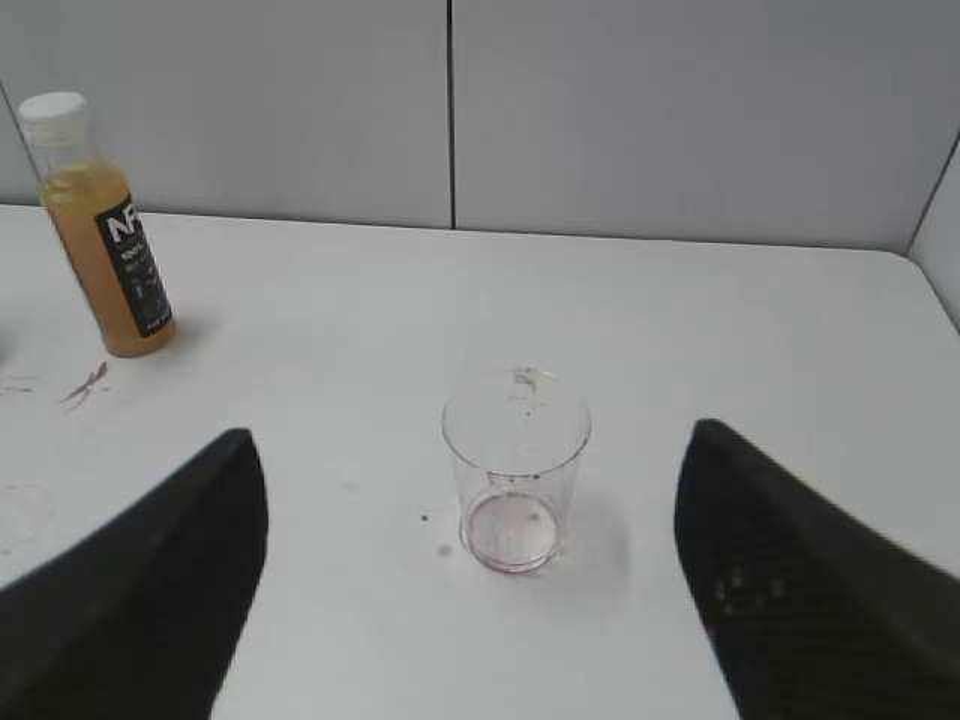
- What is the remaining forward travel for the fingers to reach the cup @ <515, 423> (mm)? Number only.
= 246
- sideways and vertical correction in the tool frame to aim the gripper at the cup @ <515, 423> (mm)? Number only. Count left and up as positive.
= (-26, -139)
